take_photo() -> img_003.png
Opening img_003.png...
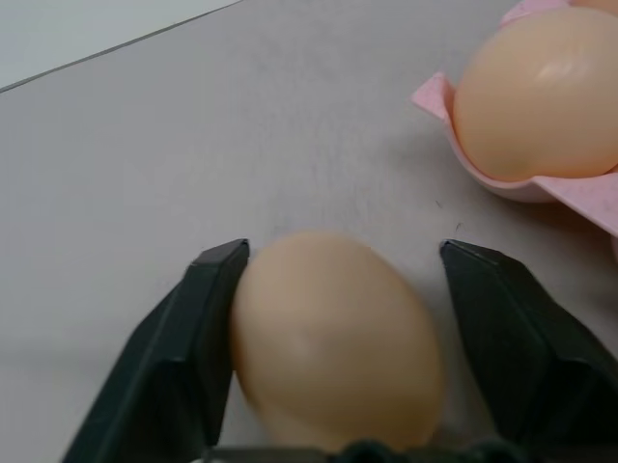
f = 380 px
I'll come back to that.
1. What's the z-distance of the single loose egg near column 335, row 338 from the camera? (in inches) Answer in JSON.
{"estimate_in": 2.7}
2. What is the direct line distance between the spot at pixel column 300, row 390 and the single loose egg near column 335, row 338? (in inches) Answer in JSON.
{"estimate_in": 0.4}
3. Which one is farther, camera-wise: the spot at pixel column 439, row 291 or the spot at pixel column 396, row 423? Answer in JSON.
{"estimate": "spot at pixel column 439, row 291"}
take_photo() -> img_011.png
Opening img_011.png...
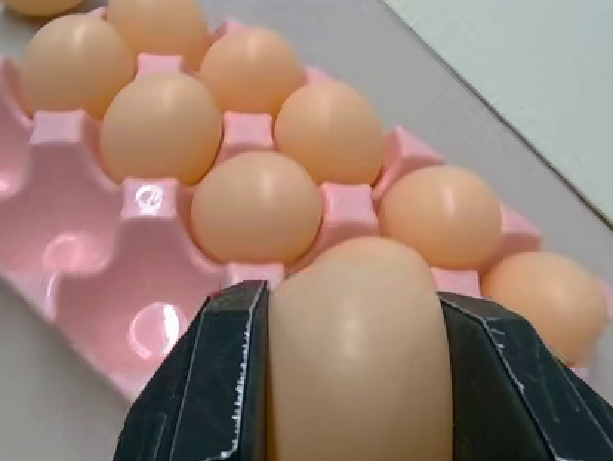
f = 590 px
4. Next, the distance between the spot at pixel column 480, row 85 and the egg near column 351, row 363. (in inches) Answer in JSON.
{"estimate_in": 9.7}
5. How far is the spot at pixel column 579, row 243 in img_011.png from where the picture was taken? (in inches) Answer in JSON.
{"estimate_in": 9.4}
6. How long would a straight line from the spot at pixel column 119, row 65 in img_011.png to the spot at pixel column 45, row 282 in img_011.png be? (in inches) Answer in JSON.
{"estimate_in": 3.5}
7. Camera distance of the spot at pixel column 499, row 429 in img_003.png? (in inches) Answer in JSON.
{"estimate_in": 2.8}
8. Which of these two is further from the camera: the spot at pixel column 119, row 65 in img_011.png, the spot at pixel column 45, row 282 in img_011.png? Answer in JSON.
{"estimate": "spot at pixel column 119, row 65 in img_011.png"}
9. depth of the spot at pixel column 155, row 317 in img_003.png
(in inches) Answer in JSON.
{"estimate_in": 2.7}
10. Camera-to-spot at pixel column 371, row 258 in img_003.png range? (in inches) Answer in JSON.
{"estimate_in": 3.2}
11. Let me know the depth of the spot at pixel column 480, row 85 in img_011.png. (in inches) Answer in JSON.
{"estimate_in": 11.5}
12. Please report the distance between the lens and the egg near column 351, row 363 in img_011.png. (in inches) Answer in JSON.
{"estimate_in": 3.1}
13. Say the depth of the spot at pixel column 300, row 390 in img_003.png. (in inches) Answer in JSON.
{"estimate_in": 2.6}
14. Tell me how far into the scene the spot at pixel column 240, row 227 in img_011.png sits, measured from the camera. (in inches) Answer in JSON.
{"estimate_in": 6.9}
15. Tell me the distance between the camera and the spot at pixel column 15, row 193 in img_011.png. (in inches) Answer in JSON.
{"estimate_in": 7.5}
